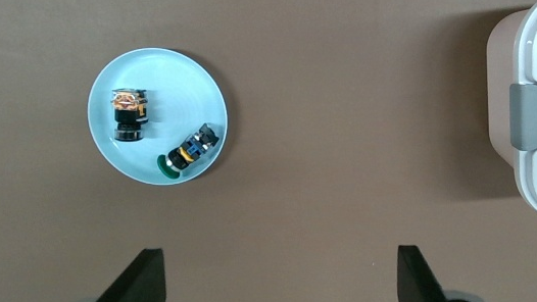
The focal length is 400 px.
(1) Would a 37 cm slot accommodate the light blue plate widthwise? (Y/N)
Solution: Y
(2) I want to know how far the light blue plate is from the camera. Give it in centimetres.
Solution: 52.8 cm
